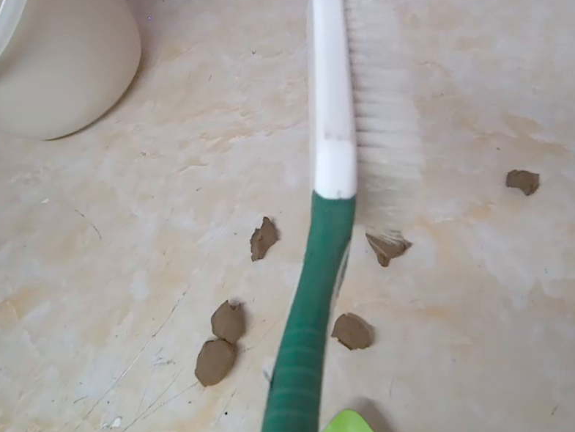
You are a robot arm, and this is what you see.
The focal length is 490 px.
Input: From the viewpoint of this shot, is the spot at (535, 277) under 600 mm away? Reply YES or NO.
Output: YES.
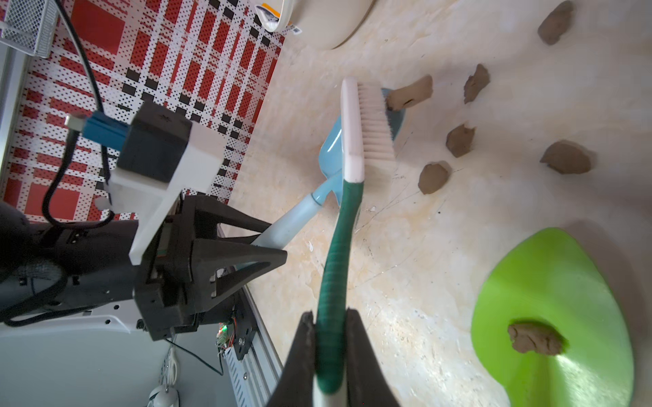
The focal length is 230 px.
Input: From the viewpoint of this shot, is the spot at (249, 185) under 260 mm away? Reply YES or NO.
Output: NO.
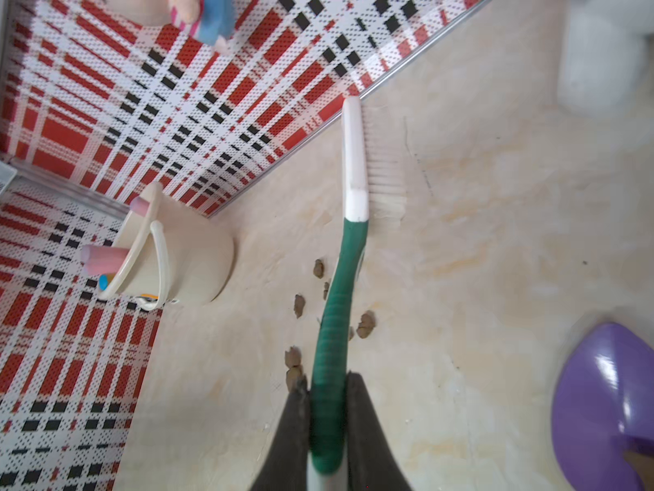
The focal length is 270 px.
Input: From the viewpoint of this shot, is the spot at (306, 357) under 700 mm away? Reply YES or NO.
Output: YES.
